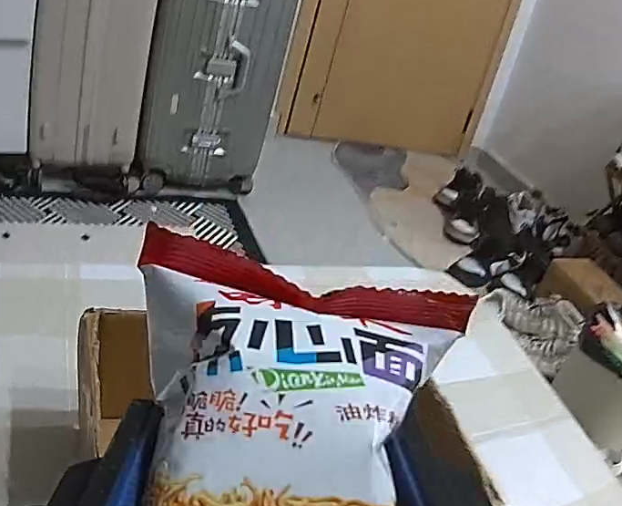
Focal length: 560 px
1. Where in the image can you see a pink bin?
Pink bin not found.
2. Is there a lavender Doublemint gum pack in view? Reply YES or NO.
NO.
3. At which pixel can you see a small bin, and how far away, in metres?
(616, 383), 0.99 m
